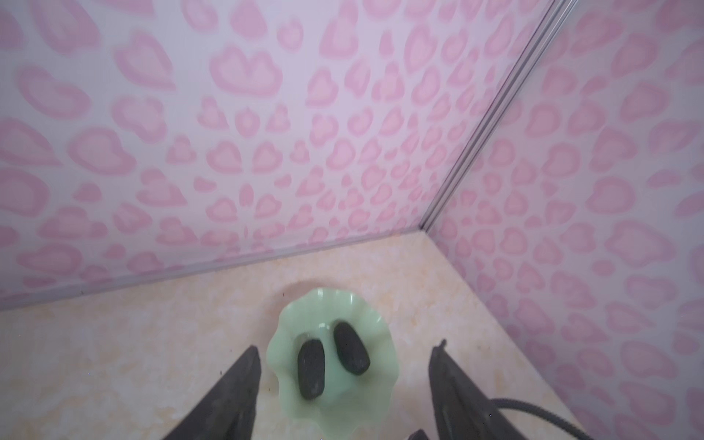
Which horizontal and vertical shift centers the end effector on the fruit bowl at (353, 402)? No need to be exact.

right 19 millimetres / down 357 millimetres

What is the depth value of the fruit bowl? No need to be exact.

416 millimetres

